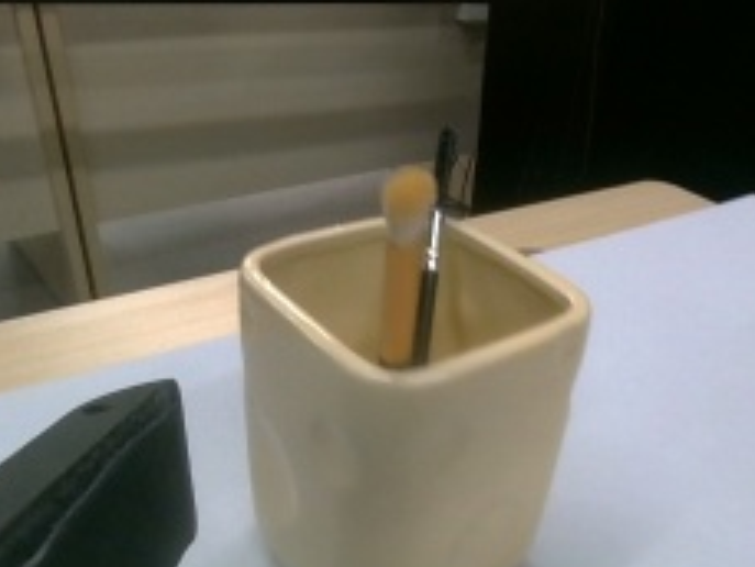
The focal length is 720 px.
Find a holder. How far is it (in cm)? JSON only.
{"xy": [410, 440], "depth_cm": 17.4}
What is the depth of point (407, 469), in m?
0.180
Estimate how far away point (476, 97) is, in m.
1.840
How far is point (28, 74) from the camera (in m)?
1.161
